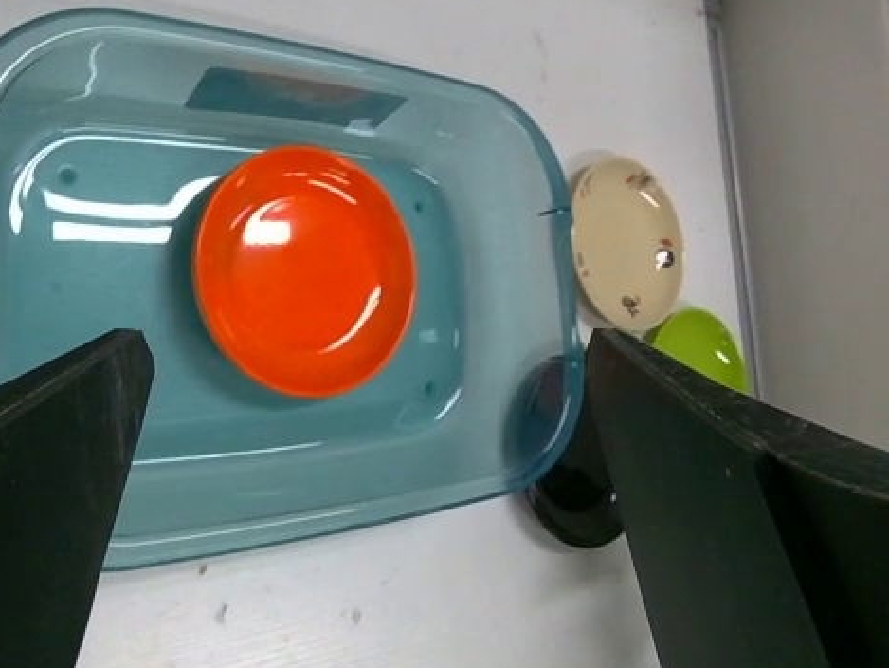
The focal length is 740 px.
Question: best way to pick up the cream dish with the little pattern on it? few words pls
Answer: Gently, by the rim

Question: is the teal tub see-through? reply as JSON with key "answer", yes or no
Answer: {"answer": "yes"}

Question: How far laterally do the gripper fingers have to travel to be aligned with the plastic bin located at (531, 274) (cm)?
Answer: right by 10.1 centimetres

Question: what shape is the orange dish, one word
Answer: Round

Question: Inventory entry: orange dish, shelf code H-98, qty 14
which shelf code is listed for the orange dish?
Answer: H-98

